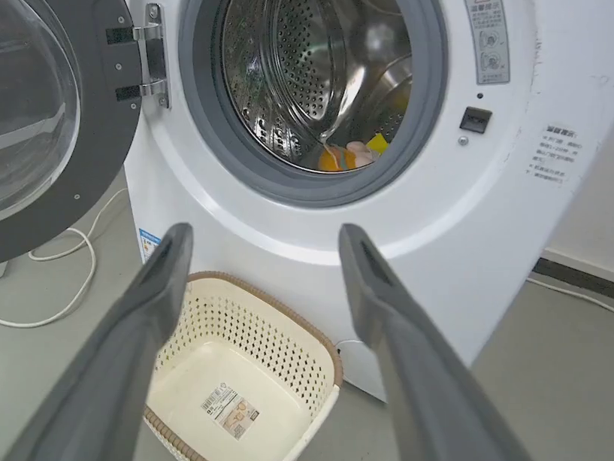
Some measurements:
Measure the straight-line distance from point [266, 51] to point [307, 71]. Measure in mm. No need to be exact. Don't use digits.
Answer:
one hundred five millimetres
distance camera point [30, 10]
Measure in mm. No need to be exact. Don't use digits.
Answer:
three hundred six millimetres
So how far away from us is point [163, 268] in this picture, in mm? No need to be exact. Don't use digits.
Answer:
eighty-seven millimetres
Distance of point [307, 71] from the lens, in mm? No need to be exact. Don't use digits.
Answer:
eight hundred six millimetres
